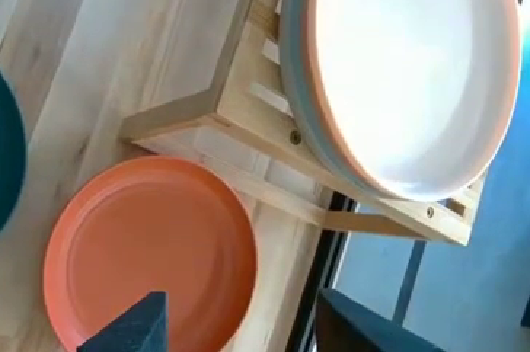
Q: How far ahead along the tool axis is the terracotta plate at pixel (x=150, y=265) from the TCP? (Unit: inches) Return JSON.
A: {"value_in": 11.3}
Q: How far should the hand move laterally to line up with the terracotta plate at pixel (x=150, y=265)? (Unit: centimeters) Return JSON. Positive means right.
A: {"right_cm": -5.6}
